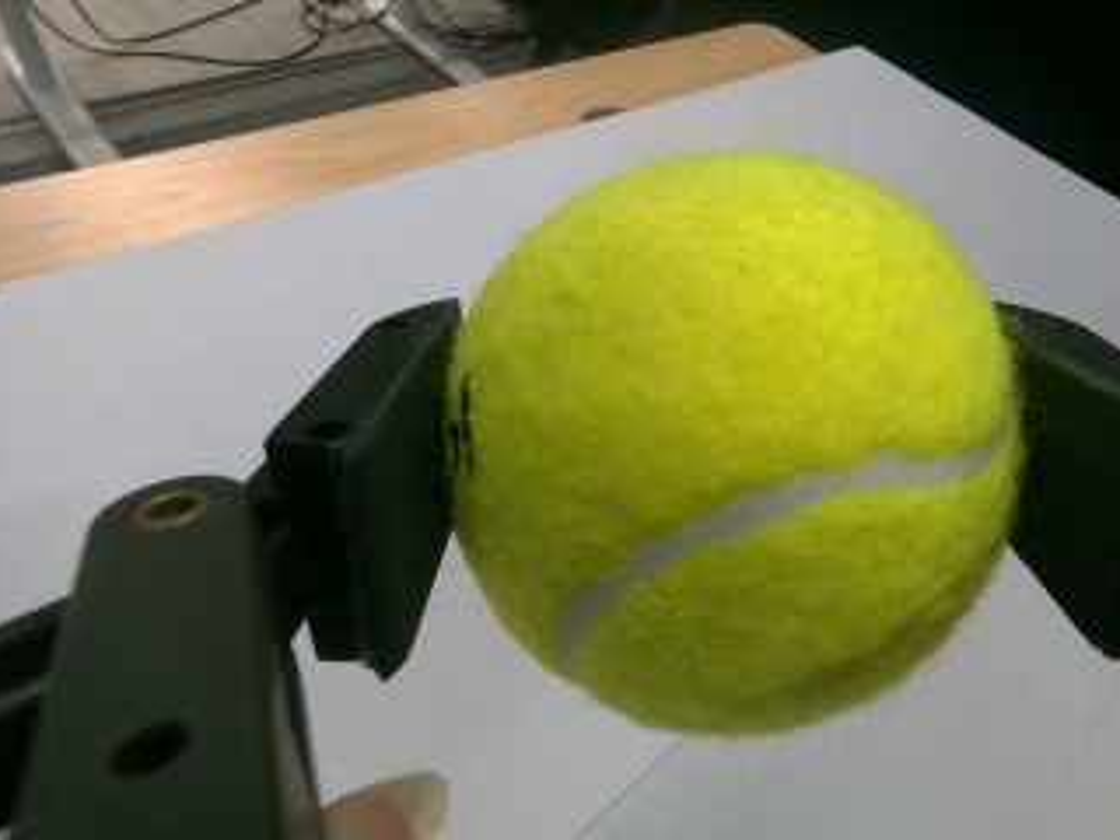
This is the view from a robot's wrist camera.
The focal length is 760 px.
- Does the tennis ball at (733, 404) measure less than 0.02m from side to side?
a. No
b. Yes
- a. No
